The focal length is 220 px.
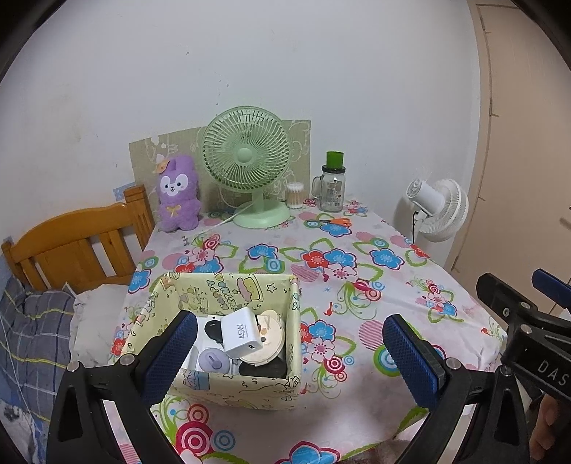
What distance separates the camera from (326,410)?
8.06 inches

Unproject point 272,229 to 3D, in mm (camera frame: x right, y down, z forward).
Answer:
(-35, -7, 601)

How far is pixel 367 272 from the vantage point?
0.435 m

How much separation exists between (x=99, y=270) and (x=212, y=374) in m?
0.827

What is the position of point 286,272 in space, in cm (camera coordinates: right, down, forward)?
(0.3, 8.0, 44.0)

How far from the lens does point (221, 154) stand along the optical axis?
0.474 m

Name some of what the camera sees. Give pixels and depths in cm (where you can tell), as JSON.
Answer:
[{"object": "pale yellow fabric box", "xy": [228, 290], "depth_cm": 29.8}, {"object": "purple plush rabbit", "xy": [176, 195], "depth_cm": 57.2}, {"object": "green desk fan", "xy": [248, 170], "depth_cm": 49.3}, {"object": "wooden headboard", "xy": [76, 244]}, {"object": "green lid", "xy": [335, 160], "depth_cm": 62.2}, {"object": "cotton-swab tub", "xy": [294, 195], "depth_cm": 70.5}]

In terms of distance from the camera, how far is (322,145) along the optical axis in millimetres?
729

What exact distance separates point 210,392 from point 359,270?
0.364 m

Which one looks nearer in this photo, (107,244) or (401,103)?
(107,244)

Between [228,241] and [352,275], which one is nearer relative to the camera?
[352,275]

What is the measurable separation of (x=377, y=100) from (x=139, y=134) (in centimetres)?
82.6

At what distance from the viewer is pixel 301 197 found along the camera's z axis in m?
0.713

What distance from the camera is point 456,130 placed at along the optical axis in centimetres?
83.3

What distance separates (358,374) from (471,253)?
4.319ft

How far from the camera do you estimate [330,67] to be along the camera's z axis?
23.42 inches

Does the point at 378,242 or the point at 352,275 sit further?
the point at 378,242

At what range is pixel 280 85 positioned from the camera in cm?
59.6
